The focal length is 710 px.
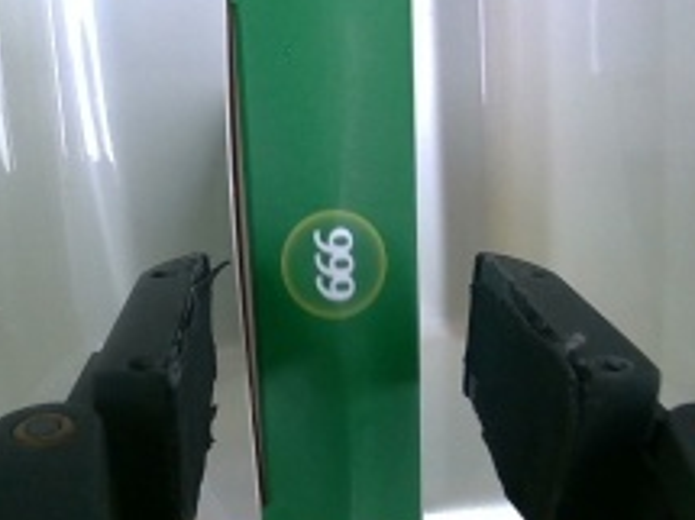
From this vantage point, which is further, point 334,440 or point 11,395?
point 11,395

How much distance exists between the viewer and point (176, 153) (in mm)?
239

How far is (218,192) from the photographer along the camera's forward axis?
0.243 metres

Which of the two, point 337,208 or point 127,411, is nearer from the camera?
point 127,411

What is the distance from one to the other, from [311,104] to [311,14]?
1.3 centimetres

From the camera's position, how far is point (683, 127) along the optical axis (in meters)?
0.250

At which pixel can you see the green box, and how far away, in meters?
[324,337], 0.112 meters

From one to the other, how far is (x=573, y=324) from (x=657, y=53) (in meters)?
0.197

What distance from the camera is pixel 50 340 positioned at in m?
0.240

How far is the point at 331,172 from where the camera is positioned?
0.110 meters

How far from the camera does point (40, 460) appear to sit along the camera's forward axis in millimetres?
62

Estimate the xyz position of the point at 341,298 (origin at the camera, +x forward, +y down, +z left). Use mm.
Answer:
(112, 6, 1)

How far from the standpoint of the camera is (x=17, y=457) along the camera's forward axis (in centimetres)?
6.2

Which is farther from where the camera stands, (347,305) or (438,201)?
(438,201)

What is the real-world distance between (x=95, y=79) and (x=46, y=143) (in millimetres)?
27

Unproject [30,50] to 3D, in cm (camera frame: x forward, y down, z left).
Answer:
(22.5, -7.0, 10.5)

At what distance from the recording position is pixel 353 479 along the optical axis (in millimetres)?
115
